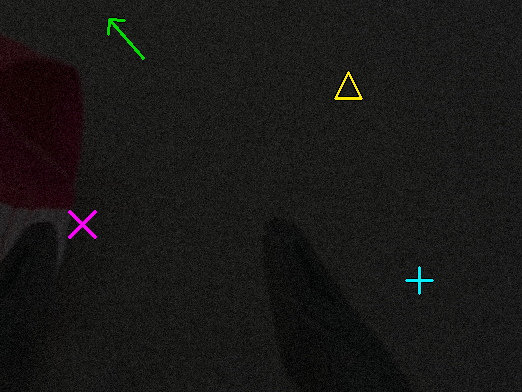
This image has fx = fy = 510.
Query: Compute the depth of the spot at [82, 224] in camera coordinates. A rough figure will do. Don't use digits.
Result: fifteen centimetres
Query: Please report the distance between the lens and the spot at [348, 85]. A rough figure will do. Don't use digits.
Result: twenty-one centimetres
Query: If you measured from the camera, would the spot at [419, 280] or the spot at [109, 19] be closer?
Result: the spot at [419, 280]
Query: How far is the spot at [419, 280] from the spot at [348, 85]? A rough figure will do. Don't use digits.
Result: nine centimetres
